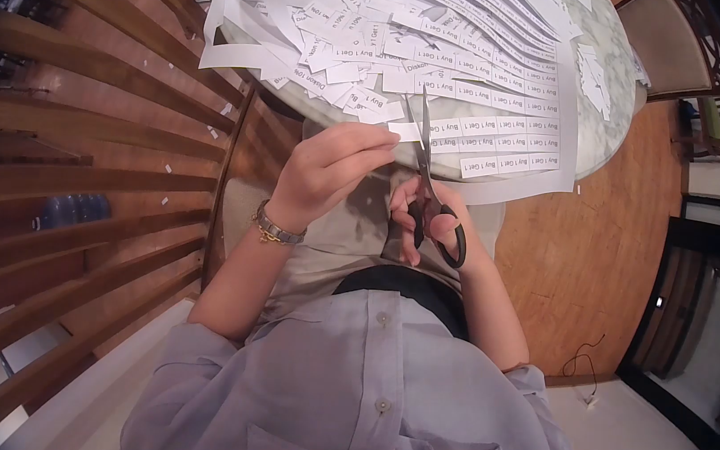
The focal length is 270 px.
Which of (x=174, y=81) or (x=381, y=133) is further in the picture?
(x=174, y=81)

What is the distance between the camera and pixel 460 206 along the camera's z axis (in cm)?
22.6

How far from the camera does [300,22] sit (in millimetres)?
209

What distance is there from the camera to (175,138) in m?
0.57

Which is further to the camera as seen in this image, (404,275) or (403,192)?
(404,275)

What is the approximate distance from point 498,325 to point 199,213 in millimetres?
879

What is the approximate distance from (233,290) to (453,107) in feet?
0.88

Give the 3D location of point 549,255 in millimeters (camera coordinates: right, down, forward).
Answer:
(850, 130, 1008)

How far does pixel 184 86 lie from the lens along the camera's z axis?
928 millimetres

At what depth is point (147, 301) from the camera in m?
0.62

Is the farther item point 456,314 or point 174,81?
point 174,81

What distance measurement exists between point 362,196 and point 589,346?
1.71m

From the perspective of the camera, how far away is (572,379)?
1026mm

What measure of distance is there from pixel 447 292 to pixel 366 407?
8.42 inches

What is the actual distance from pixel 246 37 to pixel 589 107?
40.9 centimetres

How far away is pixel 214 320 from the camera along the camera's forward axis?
23.5 centimetres

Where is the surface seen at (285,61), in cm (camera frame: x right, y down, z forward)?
(-6.9, -15.4, 21.8)

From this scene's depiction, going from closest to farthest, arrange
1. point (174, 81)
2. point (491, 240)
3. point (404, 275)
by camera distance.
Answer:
point (404, 275) → point (491, 240) → point (174, 81)

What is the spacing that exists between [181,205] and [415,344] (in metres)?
1.22

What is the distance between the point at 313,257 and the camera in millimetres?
336

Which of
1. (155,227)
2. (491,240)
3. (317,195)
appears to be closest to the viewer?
(317,195)

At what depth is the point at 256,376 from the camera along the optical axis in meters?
0.17

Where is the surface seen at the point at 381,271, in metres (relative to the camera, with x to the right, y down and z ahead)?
(0.025, 0.054, 0.312)
